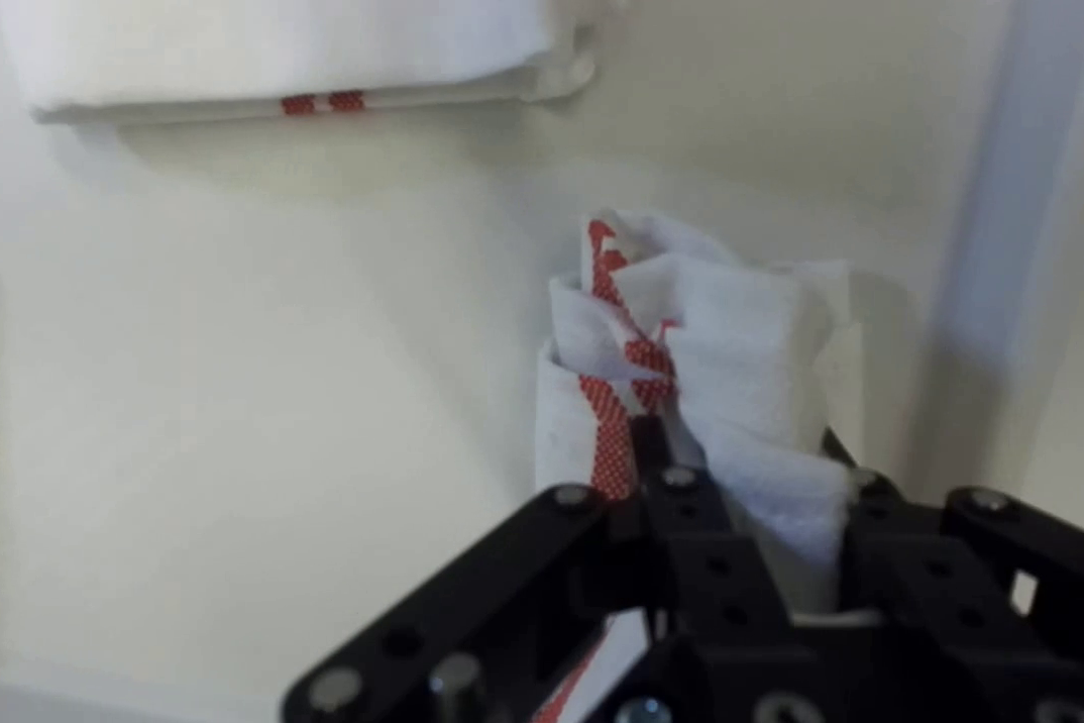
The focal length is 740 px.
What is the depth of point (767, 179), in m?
0.201
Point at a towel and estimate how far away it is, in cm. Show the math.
Pixel: (133, 62)
Endpoints: (13, 61), (593, 61)
Span in the image = 593 - 13 = 580 px
Real span ~ 15.5 cm
Distance from the camera = focal length * real span / span in the image = 740 * 15.5 / 580 = 19.8 cm
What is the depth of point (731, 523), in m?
0.116
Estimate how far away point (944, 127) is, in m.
0.193
